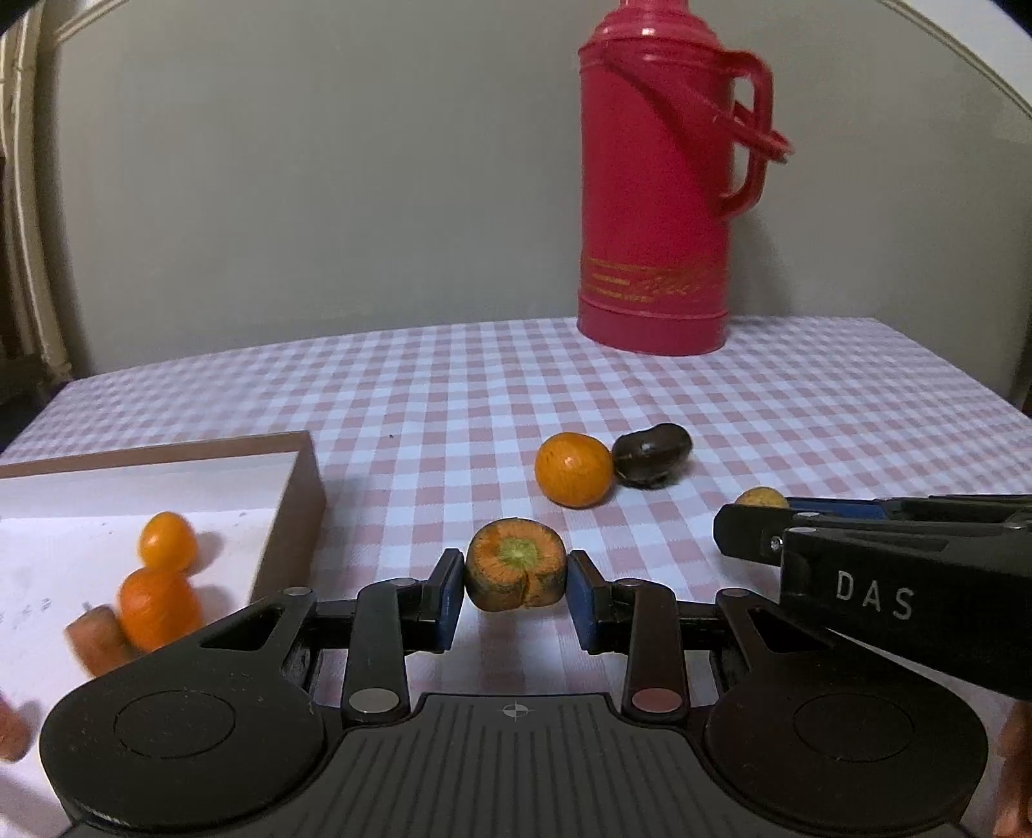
(1) With y growing downward, would a filter keeping objects whose y is greater than the y of the dark brown fruit at [650, 457] keep the tall red thermos jug?
Solution: no
(2) If a level laser beam moves downward across the image from its top, which of the dark brown fruit at [650, 457] or the tall red thermos jug does it cross first?
Solution: the tall red thermos jug
